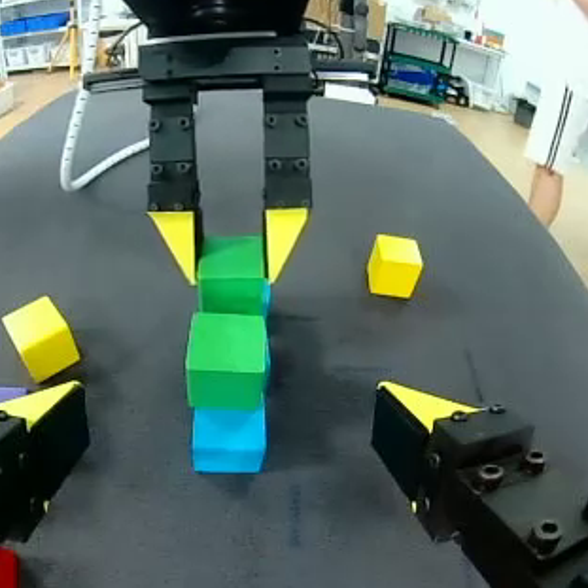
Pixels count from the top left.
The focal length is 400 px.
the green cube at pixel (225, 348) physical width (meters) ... 0.03
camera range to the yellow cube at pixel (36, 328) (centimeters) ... 18
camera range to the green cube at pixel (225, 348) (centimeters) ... 15
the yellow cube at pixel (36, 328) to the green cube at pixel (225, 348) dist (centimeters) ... 11
